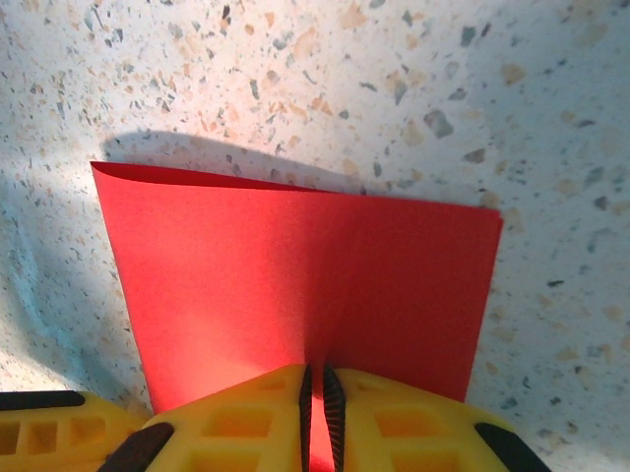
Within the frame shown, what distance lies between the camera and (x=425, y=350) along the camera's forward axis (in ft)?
0.245

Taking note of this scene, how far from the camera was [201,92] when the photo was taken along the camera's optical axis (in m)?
0.081

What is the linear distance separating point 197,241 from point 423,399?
6.0 cm

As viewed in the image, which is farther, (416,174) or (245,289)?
(245,289)

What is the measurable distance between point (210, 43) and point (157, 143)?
0.092ft

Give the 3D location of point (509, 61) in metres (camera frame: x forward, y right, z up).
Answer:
(0.054, 0.027, 0.025)

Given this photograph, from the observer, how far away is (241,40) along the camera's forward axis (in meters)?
0.072

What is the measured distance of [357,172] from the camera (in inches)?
2.77

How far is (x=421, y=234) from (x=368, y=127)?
0.021 meters

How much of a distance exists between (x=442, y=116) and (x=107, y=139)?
0.084 metres

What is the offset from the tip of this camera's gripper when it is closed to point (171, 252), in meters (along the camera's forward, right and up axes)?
(0.004, -0.038, 0.032)

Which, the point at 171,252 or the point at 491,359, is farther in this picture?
the point at 171,252

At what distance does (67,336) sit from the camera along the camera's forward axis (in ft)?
0.499

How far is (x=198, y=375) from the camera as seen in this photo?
4.43 inches

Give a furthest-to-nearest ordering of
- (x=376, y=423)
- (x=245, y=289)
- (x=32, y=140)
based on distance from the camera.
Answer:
(x=32, y=140), (x=245, y=289), (x=376, y=423)

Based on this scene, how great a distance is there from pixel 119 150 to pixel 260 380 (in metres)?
0.068

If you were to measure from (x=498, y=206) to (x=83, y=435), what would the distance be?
0.475 feet

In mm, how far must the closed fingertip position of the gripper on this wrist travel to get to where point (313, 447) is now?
22

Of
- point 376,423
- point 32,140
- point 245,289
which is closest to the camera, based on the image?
point 376,423

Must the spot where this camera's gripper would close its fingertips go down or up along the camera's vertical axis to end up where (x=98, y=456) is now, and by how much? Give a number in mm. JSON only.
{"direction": "down", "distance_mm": 34}

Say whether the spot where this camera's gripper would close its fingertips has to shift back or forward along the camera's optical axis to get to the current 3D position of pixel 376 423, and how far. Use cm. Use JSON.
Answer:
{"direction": "back", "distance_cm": 3.0}

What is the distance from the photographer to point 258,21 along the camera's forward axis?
6.9 centimetres

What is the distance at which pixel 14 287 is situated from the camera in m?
0.160

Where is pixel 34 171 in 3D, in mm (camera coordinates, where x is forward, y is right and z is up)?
(122, -90, 22)

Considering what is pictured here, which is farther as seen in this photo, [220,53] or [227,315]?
[227,315]

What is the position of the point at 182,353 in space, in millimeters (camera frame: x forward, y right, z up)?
(112, -39, -33)

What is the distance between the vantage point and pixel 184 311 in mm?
104
